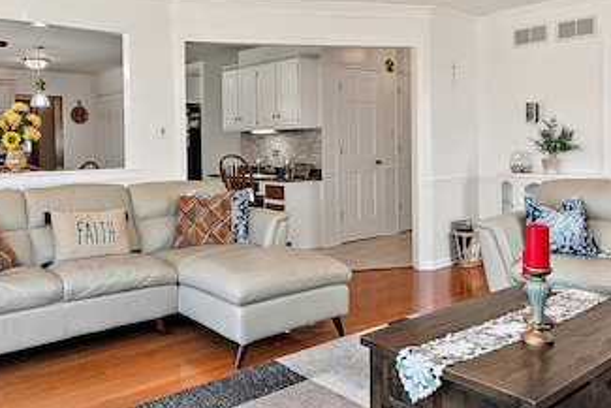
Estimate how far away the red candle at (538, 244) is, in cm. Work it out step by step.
Endpoints: (536, 222), (536, 271)
Physical size ≈ 17.5 cm
Size in the image = 271 - 222 = 49 px
Focal length ≈ 580 px
Distance = focal length * physical size / size in the image = 580 * 17.5 / 49 = 207.1 cm
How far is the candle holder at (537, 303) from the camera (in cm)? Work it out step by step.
Endpoints: (538, 269), (538, 347)
Physical size ≈ 28.6 cm
Size in the image = 347 - 269 = 78 px
Distance = focal length * physical size / size in the image = 580 * 28.6 / 78 = 212.7 cm
